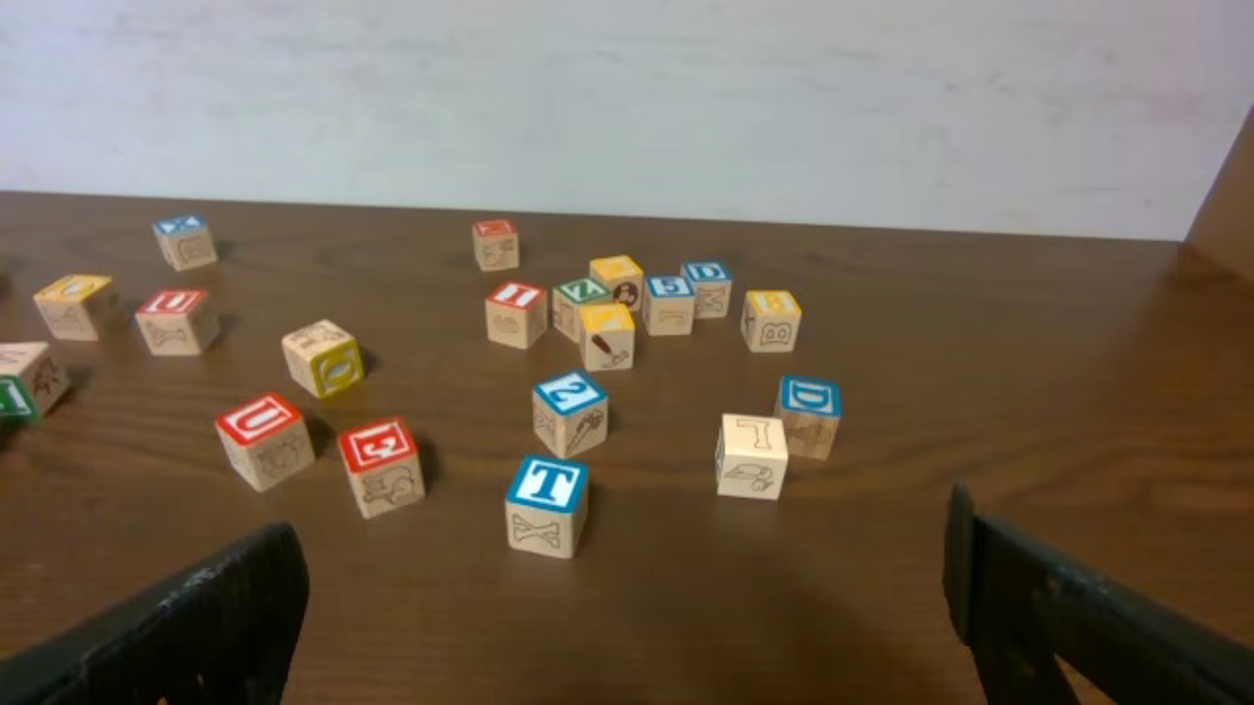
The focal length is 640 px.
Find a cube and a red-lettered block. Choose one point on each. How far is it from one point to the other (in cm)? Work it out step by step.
Cube: at (545, 502), depth ≈ 27.0 cm
Red-lettered block: at (263, 431), depth ≈ 29.6 cm
Offset across the image ≈ 13.8 cm
Depth offset = 29.6 - 27.0 = 2.6 cm
Straight-line distance = √(offset across the image² + depth offset²) = √(13.8² + 2.6²) = 14.0 cm
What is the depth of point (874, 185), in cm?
60.0
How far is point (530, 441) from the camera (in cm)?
34.4
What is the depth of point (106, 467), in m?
0.31
